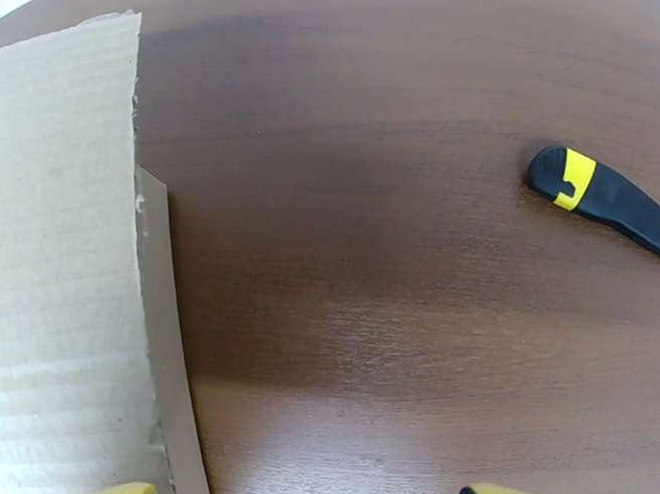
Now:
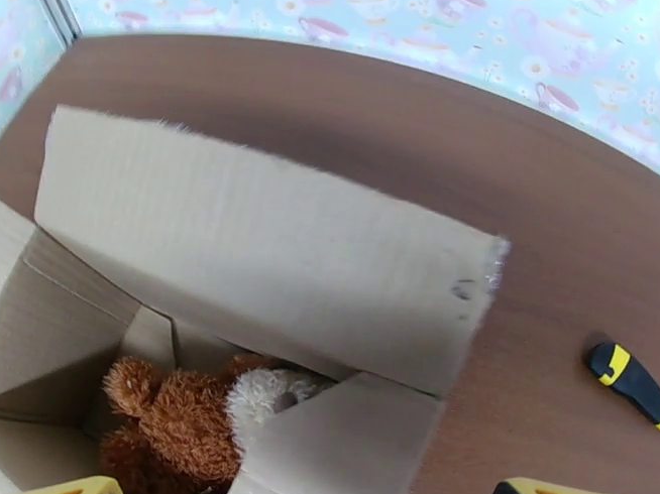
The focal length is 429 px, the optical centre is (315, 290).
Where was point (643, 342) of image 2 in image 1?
[612, 144]
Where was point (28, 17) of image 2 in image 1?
out of view
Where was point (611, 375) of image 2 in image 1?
[571, 194]
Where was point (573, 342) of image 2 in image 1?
[500, 157]
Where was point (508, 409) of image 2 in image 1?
[414, 271]
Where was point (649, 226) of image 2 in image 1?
[582, 7]
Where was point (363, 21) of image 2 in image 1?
out of view
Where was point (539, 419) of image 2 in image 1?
[470, 277]
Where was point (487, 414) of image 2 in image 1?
[383, 284]
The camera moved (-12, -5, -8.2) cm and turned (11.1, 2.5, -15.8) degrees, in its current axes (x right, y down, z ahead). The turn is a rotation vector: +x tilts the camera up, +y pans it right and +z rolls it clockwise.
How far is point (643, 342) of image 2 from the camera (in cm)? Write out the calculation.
Same point in image 1: (612, 144)
Lens distortion: too large to triangulate
Depth ≈ 33.0 cm
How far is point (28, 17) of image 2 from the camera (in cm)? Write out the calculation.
Same point in image 1: out of view, so can't triangulate
Depth ≈ 44.9 cm
